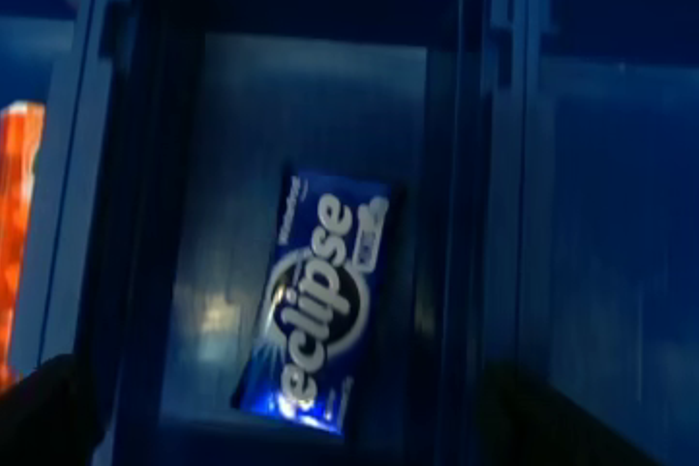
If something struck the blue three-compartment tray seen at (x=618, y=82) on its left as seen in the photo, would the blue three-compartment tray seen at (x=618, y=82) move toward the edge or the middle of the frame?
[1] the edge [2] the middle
[1]
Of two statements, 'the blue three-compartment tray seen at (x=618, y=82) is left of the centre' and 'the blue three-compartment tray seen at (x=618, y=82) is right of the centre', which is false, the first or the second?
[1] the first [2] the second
[1]
